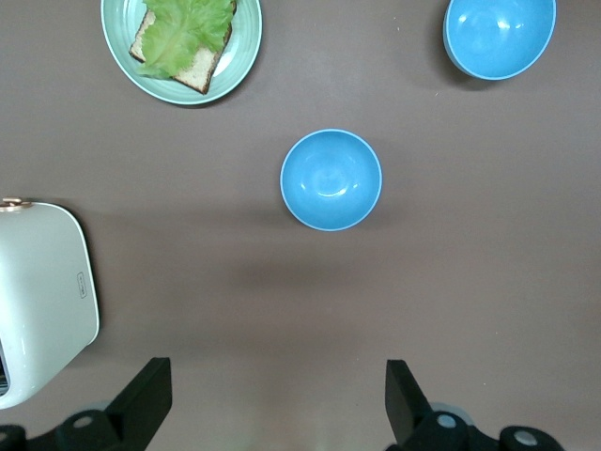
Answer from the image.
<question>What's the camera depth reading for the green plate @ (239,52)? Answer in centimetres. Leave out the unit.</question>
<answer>47.9</answer>
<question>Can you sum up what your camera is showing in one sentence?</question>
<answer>A grey-brown surface holds blue bowls, a pale green plate with bread and lettuce, and a white appliance, with my black gripper fingers at the bottom edge.</answer>
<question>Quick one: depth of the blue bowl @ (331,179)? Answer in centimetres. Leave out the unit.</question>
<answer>51.4</answer>
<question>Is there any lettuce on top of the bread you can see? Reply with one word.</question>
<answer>Yes</answer>
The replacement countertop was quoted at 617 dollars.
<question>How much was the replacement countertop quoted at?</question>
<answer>617 dollars</answer>
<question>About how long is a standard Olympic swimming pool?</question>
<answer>50 metres</answer>
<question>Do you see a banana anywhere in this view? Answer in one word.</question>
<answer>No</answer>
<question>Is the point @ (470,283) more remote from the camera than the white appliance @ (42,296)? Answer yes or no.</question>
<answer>Yes</answer>
